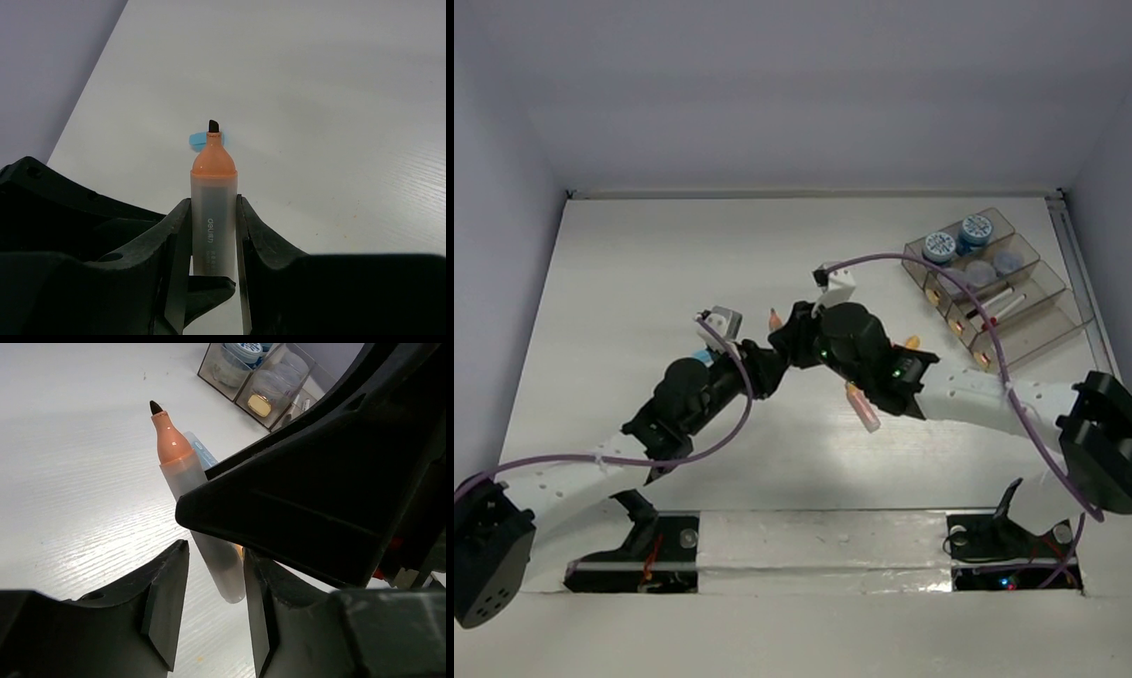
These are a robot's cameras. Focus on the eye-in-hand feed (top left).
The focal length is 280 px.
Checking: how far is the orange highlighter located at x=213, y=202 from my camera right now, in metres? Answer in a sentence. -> From where the picture was taken, the orange highlighter located at x=213, y=202 is about 0.134 m away.
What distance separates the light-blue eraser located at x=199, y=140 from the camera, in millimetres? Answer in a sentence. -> From where the picture was taken, the light-blue eraser located at x=199, y=140 is about 365 mm away.
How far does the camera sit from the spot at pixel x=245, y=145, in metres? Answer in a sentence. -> The distance from the camera to the spot at pixel x=245, y=145 is 0.342 m.
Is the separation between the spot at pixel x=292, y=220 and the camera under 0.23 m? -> Nope.
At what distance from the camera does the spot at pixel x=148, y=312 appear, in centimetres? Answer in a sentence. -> From the viewpoint of this photo, the spot at pixel x=148, y=312 is 6.3 cm away.
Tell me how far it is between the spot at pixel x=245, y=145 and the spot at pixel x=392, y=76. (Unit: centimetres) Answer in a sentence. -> distance from the spot at pixel x=245, y=145 to the spot at pixel x=392, y=76 is roughly 17.3 cm
